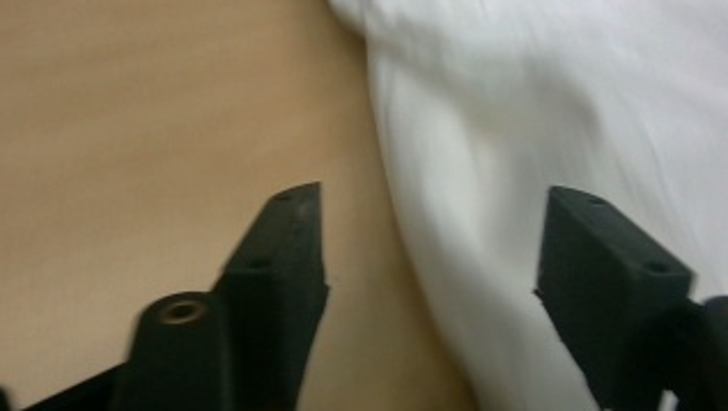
Would you say the point at (258, 384) is behind the point at (403, 322), depth-wise, from the camera's view?
=> no
Compute the depth of the point at (559, 278) in camera coordinates.
=> ~4 in
Which is the more distant of the point at (90, 216) and the point at (322, 120)?
=> the point at (322, 120)
How far is the point at (403, 322) to the point at (559, 278)?
=> ~3 in
The point at (182, 8) or the point at (419, 154), which one's closer?
=> the point at (419, 154)
What's the distance between the point at (322, 120) and the point at (182, 8)?
=> ~4 in
